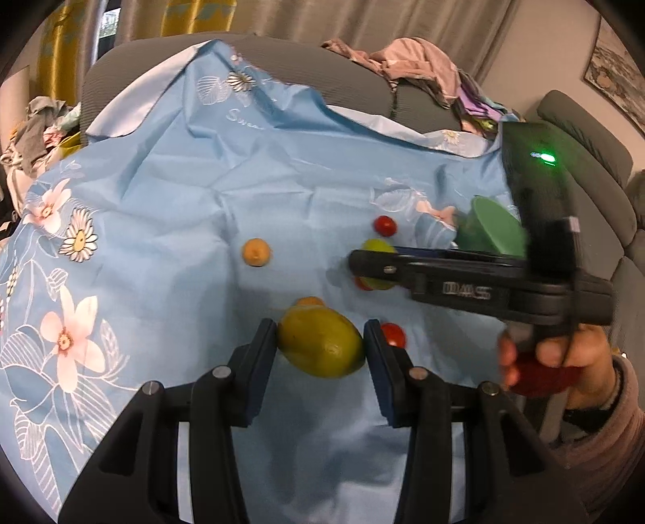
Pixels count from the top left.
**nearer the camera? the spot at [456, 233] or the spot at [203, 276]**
The spot at [203, 276]

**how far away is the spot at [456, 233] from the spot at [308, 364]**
0.299 metres

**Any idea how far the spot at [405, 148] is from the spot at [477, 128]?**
0.344 metres

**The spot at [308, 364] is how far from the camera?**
0.103 metres

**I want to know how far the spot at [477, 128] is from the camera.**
0.622 metres

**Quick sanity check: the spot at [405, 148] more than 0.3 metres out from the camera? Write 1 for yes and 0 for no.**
1

